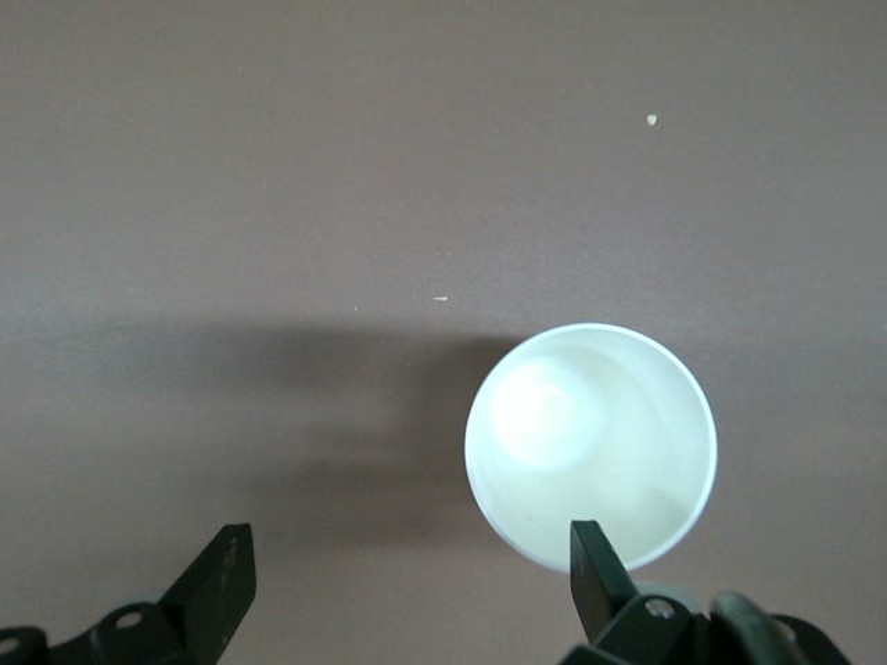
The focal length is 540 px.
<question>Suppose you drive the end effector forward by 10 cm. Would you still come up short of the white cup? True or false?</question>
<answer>False</answer>
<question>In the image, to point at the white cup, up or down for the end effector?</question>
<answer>Up</answer>
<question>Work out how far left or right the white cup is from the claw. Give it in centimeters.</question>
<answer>Right by 7.5 cm</answer>
